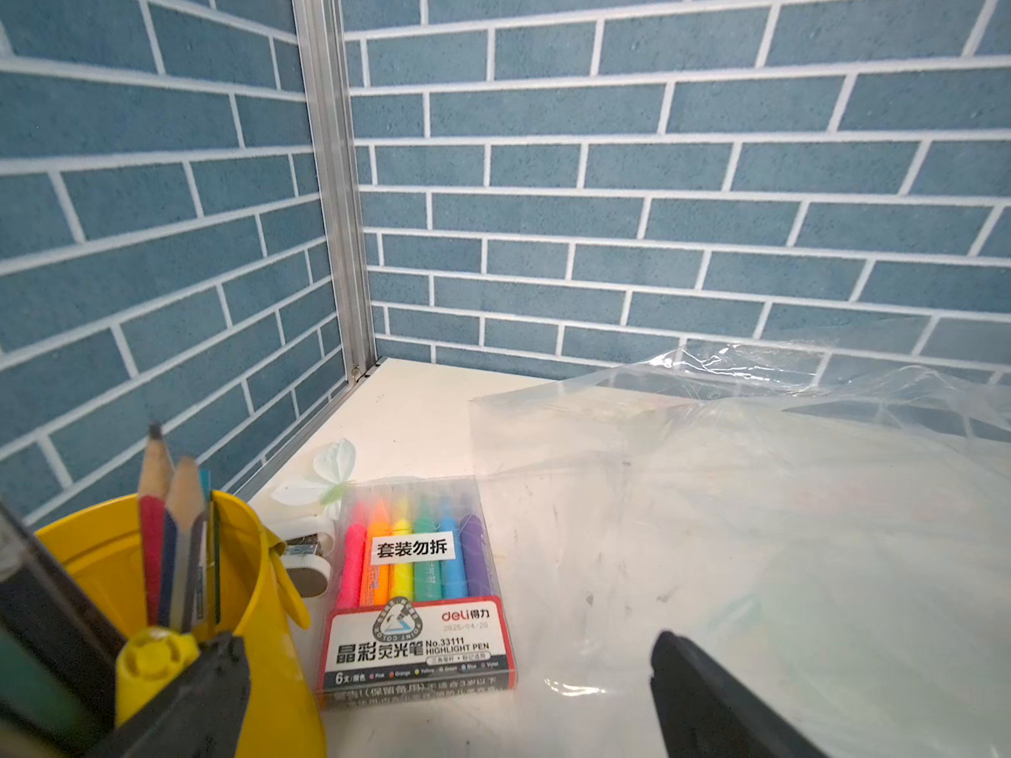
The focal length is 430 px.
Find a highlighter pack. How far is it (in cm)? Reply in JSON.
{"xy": [417, 631], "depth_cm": 22.1}
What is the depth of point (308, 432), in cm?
40.5
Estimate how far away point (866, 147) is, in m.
0.315
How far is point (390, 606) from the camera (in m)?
0.233
